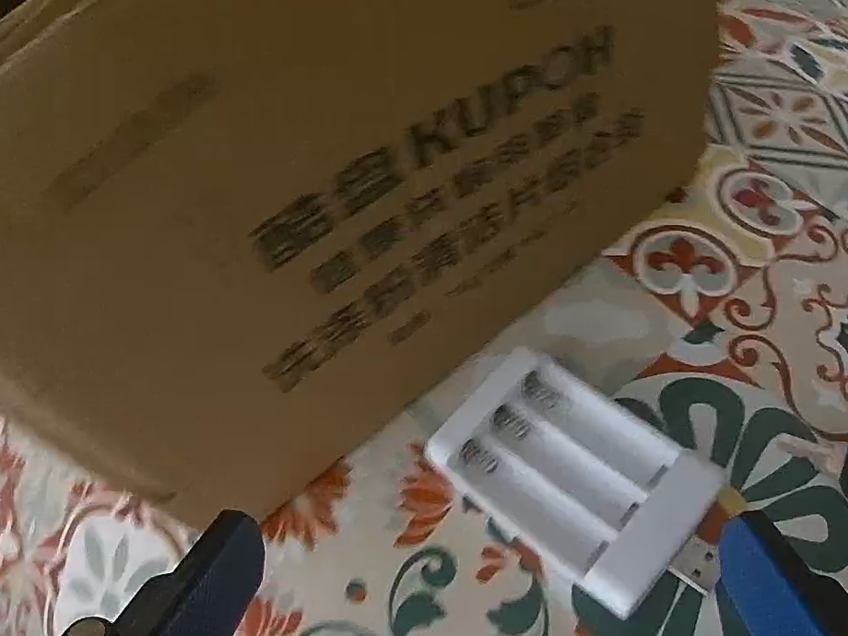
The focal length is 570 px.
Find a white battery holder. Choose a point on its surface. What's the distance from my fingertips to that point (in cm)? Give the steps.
Where the fingertips would meet: pixel (491, 503), depth ~ 13.1 cm
White battery holder: pixel (571, 476), depth ~ 15.7 cm
Forward = object depth - fingertip depth = 15.7 - 13.1 = 2.6 cm
Right of the fingertips ~ 2.3 cm
Down from the fingertips ~ -0.1 cm
Distance = sqrt(forward**2 + right**2 + down**2) = sqrt(2.6**2 + 2.3**2 + (-0.1)**2) = 3.5 cm
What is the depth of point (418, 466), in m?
0.173
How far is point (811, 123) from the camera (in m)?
0.233
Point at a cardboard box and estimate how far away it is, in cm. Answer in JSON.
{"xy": [265, 168], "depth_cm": 9.3}
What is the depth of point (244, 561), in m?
0.096
